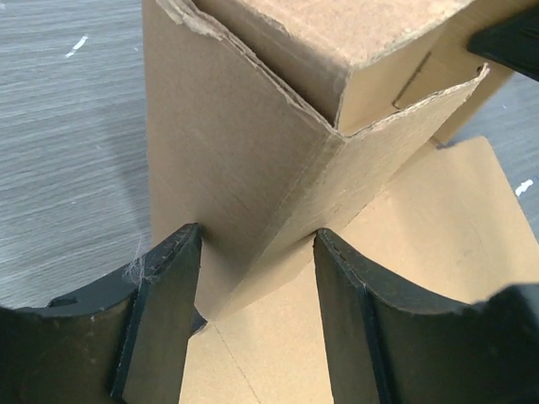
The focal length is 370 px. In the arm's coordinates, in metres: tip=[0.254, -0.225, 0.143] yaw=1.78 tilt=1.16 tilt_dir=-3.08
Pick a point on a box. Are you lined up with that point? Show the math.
Box: pixel (300, 78)
Where the gripper would land if lowered vertically: (254, 230)
Offset right in the picture: about -0.017 m, ignoring height (the point only appears right of the landing spot because of the viewpoint)
Offset up in the picture: about 0.019 m
Picture right, in the arm's axes = (cos(yaw), sin(yaw)) = (cos(1.78), sin(1.78)) = (-0.208, 0.978)
Picture up, in the arm's axes = (-sin(yaw), cos(yaw)) = (-0.978, -0.208)
Move = offset right * picture right + offset up * picture up = -0.017 * (-0.208, 0.978) + 0.019 * (-0.978, -0.208) = (-0.015, -0.021) m
New position = tip + move = (0.254, -0.225) + (-0.015, -0.021) = (0.239, -0.246) m
Length of the move = sqrt((-0.015)^2 + (-0.021)^2) = 0.026 m
Lined up (within 0.02 m)? 0.026 >= 0.02, so no
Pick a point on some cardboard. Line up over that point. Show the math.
Cardboard: pixel (444, 225)
Where the gripper would land if lowered vertically: (254, 230)
Offset right in the picture: about 0.232 m
Offset up in the picture: about 0.035 m
Picture right, in the arm's axes = (cos(yaw), sin(yaw)) = (cos(1.78), sin(1.78)) = (-0.208, 0.978)
Picture up, in the arm's axes = (-sin(yaw), cos(yaw)) = (-0.978, -0.208)
Move = offset right * picture right + offset up * picture up = 0.232 * (-0.208, 0.978) + 0.035 * (-0.978, -0.208) = (-0.082, 0.220) m
New position = tip + move = (0.254, -0.225) + (-0.082, 0.220) = (0.172, -0.005) m
Length of the move = sqrt((-0.082)^2 + 0.220^2) = 0.235 m
Lined up before the move (within 0.02 m)? 0.235 >= 0.02, so no
